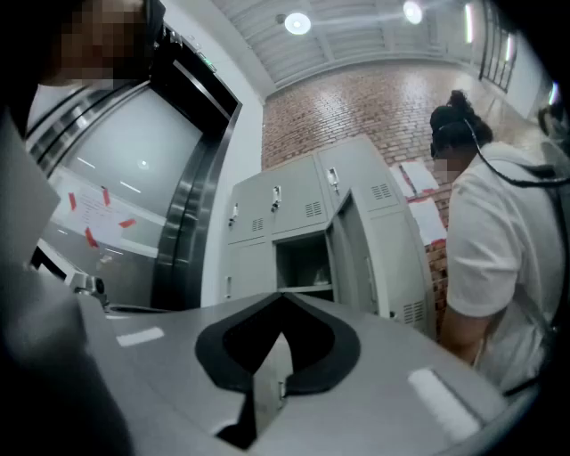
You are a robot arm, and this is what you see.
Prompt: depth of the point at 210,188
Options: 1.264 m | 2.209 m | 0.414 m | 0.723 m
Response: 0.723 m

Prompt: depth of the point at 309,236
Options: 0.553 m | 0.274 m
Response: 0.553 m

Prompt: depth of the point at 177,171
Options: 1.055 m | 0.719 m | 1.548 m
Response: 0.719 m

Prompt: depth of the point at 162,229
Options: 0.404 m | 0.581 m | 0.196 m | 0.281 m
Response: 0.581 m

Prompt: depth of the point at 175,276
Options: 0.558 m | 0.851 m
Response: 0.558 m

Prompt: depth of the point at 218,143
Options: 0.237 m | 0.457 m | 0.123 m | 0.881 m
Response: 0.881 m

